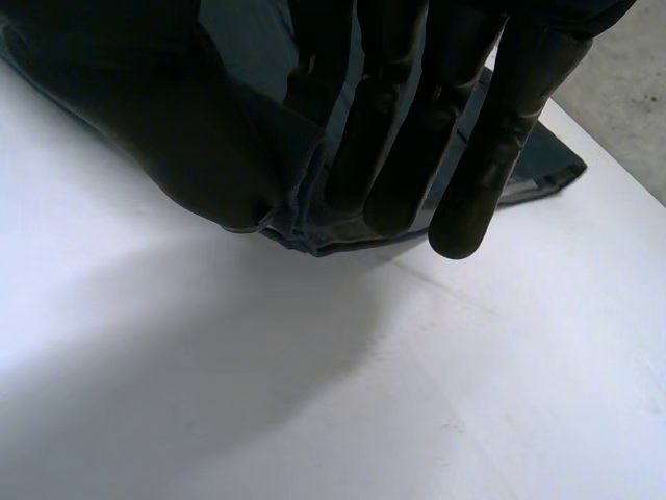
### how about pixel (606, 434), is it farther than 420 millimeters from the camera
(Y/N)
N

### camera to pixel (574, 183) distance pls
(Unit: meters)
0.429

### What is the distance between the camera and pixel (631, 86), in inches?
21.0

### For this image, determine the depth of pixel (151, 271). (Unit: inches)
6.2

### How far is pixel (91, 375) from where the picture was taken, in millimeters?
128

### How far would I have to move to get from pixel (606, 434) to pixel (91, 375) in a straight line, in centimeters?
25.5

